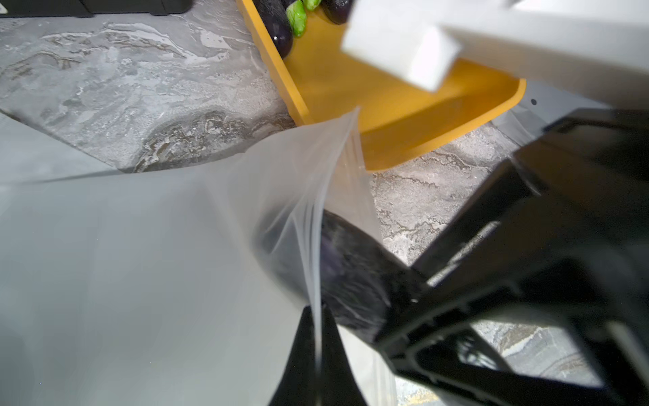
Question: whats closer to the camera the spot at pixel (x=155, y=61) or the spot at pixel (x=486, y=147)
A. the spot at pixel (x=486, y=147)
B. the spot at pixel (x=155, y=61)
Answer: B.

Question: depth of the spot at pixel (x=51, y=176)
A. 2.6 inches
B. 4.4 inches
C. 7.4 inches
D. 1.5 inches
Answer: C.

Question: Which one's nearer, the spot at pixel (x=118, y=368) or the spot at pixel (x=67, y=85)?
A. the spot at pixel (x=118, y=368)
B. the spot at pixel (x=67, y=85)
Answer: A.

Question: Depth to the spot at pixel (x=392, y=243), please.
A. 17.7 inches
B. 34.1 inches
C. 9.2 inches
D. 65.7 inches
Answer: C.

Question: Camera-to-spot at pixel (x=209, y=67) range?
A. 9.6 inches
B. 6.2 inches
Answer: A.

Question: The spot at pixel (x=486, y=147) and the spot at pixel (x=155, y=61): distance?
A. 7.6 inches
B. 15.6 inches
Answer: B.

